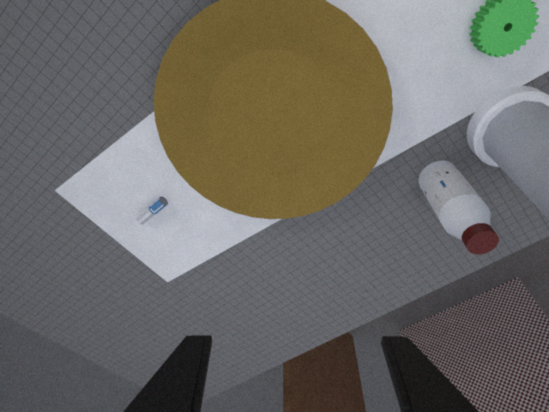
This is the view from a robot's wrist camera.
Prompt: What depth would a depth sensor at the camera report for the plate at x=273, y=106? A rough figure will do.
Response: 41 cm

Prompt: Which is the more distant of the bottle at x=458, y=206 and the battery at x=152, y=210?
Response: the battery

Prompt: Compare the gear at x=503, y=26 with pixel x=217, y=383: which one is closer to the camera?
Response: the gear at x=503, y=26

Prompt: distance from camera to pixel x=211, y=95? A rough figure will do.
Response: 40 cm

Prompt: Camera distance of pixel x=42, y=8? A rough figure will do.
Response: 36 cm

